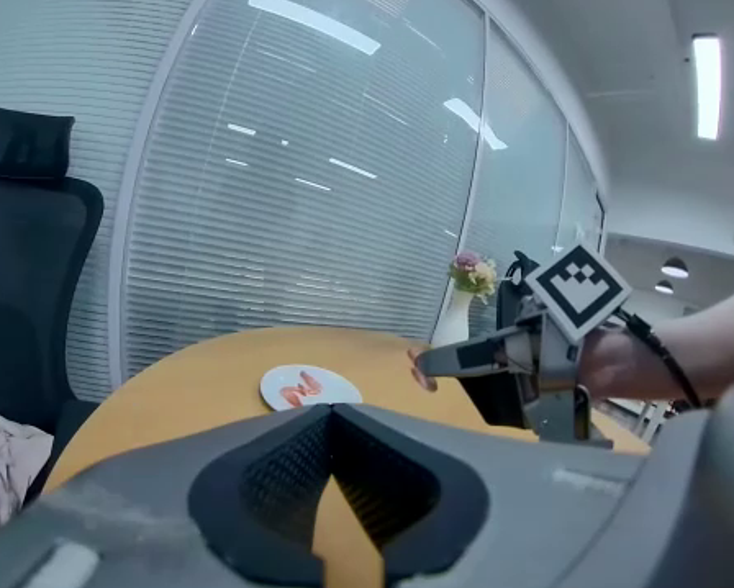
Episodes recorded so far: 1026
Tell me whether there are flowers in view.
Yes, there are.

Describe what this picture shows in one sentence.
A gripper's view of a wooden table holding a white plate with reddish-orange pieces on it and a vase of flowers, with a person's arm and a second gripper at the right, in an office with glass walls and blinds.

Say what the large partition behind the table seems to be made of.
It seems to be made of glass panels with blinds.

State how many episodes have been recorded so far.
1026 episodes have been recorded so far.

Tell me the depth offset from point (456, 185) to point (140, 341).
About -41.7 centimetres

